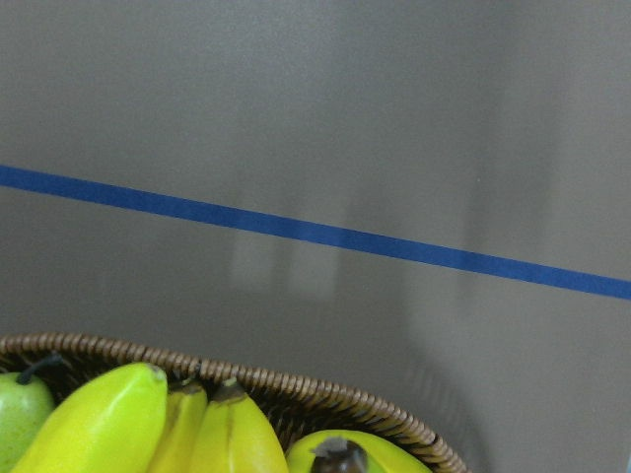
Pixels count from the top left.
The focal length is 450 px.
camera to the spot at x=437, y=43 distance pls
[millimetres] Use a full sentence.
Along the camera's viewing axis, the spot at x=437, y=43 is 228 mm out.
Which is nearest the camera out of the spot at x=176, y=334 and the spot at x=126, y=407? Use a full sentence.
Of the spot at x=126, y=407 and the spot at x=176, y=334, the one nearer the lens is the spot at x=126, y=407.
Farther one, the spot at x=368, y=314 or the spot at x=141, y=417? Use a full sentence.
Checking the spot at x=368, y=314 against the spot at x=141, y=417, the farther from the camera turns out to be the spot at x=368, y=314.
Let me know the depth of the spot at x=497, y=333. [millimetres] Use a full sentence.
In this image, the depth of the spot at x=497, y=333 is roughly 241 mm.
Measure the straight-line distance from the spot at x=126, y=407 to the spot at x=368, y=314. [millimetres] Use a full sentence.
The direct distance between the spot at x=126, y=407 and the spot at x=368, y=314 works out to 127 mm.
